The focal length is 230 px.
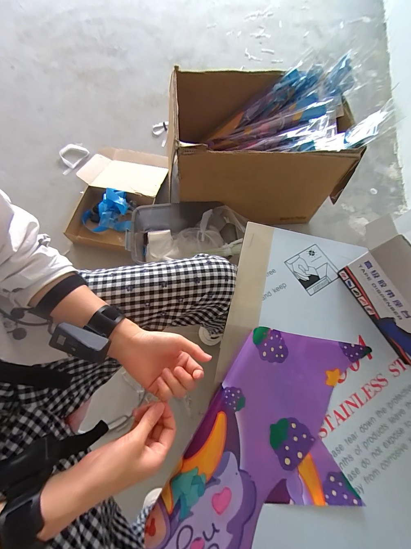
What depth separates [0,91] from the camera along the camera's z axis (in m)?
1.45

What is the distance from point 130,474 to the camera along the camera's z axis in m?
0.26

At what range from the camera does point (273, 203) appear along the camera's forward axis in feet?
3.06

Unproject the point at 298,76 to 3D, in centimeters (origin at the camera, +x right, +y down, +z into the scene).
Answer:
(33.9, -72.4, 83.9)

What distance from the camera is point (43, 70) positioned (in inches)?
56.29

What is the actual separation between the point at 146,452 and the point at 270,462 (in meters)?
0.21

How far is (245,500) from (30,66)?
7.515 feet

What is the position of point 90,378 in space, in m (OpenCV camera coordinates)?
(-0.213, 0.192, 0.424)

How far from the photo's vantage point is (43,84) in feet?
4.58

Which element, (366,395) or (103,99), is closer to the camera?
(366,395)

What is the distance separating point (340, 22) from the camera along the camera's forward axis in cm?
174.3

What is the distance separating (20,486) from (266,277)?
1.539 feet

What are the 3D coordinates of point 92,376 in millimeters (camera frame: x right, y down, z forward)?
(-211, 189, 426)

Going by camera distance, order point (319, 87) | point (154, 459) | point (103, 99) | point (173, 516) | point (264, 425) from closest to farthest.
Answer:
point (154, 459)
point (173, 516)
point (264, 425)
point (319, 87)
point (103, 99)

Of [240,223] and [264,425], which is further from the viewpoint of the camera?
[240,223]

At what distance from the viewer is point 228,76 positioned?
87.1 centimetres

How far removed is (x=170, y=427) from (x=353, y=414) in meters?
0.32

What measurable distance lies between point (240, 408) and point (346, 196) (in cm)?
124.1

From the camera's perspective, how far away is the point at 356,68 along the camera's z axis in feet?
2.51

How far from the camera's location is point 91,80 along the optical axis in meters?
1.38

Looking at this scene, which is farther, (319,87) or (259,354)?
(319,87)

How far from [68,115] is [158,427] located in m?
1.67

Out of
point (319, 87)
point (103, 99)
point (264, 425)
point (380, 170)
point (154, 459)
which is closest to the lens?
point (154, 459)
